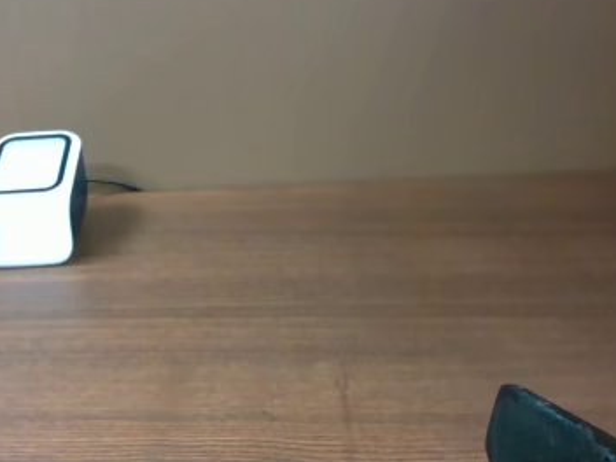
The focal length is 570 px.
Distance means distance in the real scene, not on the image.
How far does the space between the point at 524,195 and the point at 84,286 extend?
0.449 metres

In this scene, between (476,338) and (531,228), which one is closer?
(476,338)

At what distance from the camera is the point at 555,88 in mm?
640

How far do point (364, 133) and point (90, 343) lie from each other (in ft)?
1.229

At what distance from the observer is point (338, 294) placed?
0.457 m

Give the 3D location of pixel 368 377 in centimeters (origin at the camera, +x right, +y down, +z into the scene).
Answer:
(3.7, 9.3, 37.7)

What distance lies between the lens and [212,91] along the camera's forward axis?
587 millimetres

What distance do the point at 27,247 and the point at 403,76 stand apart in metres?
0.411

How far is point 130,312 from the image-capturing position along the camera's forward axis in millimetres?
428

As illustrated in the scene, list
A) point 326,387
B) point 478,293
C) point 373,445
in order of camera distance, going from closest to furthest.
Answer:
point 373,445
point 326,387
point 478,293

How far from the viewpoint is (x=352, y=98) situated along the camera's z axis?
0.612 meters

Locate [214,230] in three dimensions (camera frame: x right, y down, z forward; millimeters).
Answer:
(-92, -1, 548)

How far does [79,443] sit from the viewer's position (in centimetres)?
31.5

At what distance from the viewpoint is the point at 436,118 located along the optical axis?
0.637m

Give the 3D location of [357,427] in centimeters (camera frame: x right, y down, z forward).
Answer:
(2.7, 11.3, 34.0)

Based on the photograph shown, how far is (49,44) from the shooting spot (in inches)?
21.20

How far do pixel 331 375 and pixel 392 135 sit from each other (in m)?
0.337

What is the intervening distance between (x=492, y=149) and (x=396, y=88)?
13.4 centimetres

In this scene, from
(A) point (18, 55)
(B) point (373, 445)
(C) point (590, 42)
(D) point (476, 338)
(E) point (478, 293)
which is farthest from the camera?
(C) point (590, 42)

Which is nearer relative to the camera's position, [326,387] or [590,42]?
[326,387]

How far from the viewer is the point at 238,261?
0.499 meters

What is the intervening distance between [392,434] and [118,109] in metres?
0.426

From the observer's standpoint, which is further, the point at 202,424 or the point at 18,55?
the point at 18,55
